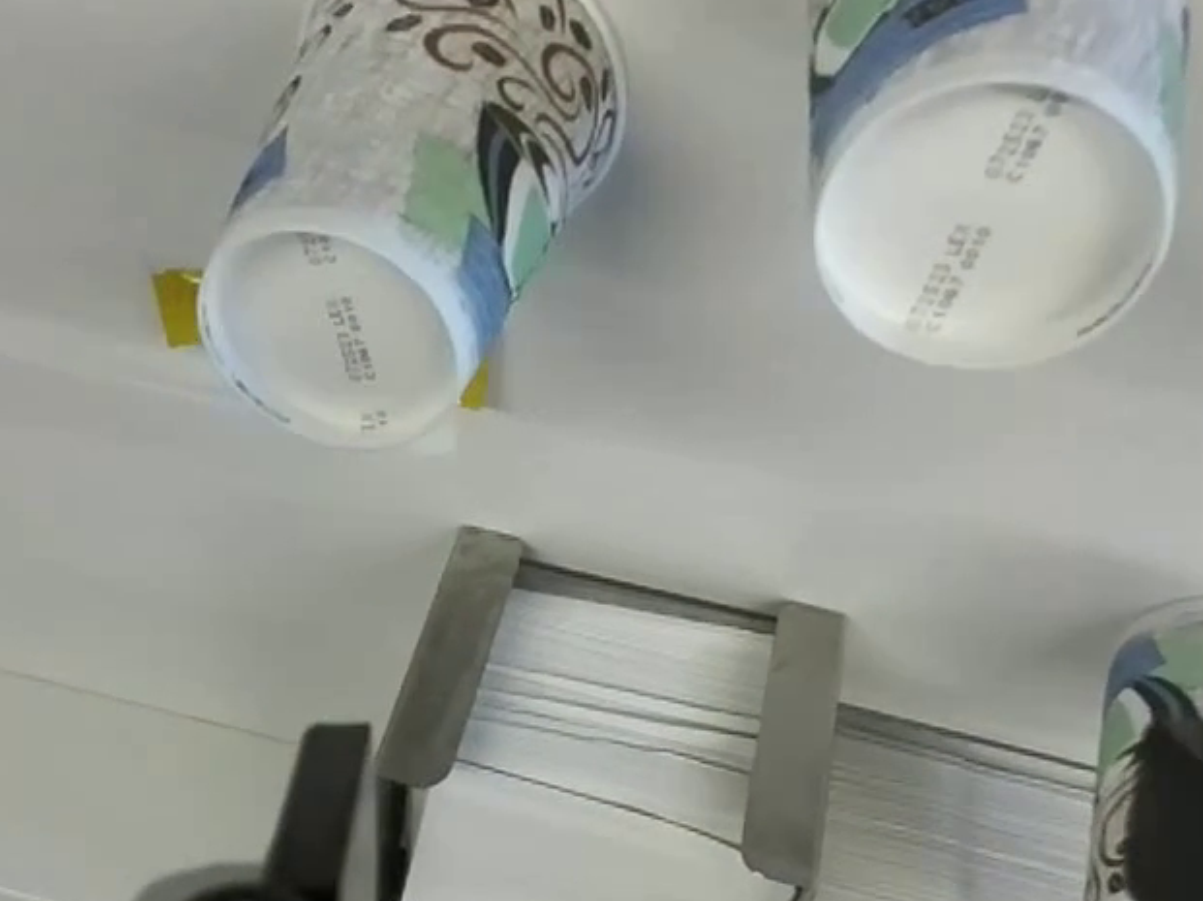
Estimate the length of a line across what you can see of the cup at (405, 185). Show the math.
Real size: about 7.0 cm
Opposite edges: (268, 129), (551, 246)
Apparent size = sqrt((551 - 268)^2 + (246 - 129)^2) = 306 px
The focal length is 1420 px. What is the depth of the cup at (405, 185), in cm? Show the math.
Distance from the camera = focal length * real size / apparent size = 1420 * 7.0 / 306 = 32.5 cm
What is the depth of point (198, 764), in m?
0.628
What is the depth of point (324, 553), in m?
0.536
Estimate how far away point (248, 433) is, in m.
0.497
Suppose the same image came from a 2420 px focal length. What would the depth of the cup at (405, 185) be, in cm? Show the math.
Distance from the camera = focal length * real size / apparent size = 2420 * 7.0 / 306 = 55.4 cm
